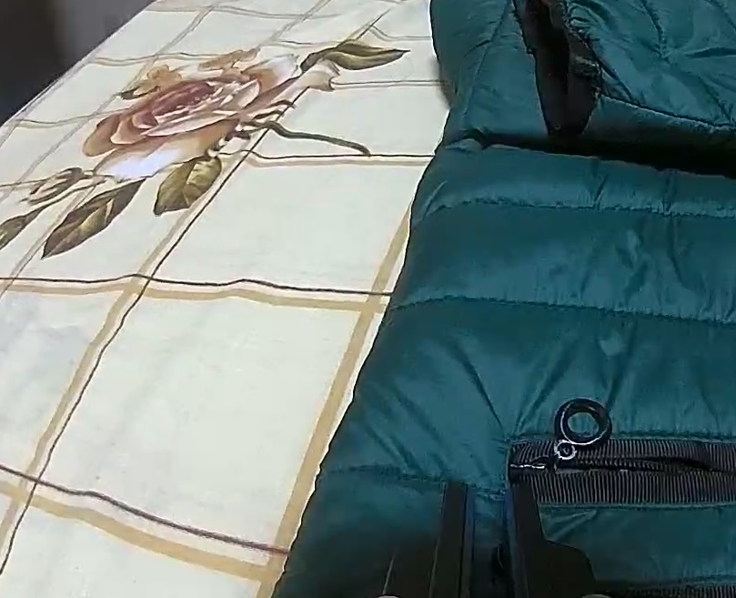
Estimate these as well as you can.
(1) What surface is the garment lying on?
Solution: It is lying on a cream-colored cloth with a checked line pattern and a printed flower.
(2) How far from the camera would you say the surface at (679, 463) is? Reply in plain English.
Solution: Depth: 4.3 inches.
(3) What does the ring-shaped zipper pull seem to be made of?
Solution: Dark metal or shiny plastic
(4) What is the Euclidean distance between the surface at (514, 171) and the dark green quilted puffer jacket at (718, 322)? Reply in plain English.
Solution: They're about 3.6 inches apart.
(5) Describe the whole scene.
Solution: A dark green quilted, padded garment lies on a cream cloth printed with tan and brown lines and a large rose with leaves. The garment has a black zipper with a ring-shaped pull. Dark parts that look like the gripper's jaws show at the bottom edge, and the top left corner is dark.
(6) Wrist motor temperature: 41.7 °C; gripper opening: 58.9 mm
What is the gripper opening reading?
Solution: 58.9 mm
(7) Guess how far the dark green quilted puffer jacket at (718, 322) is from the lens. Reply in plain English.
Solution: It's about 5.3 inches away.
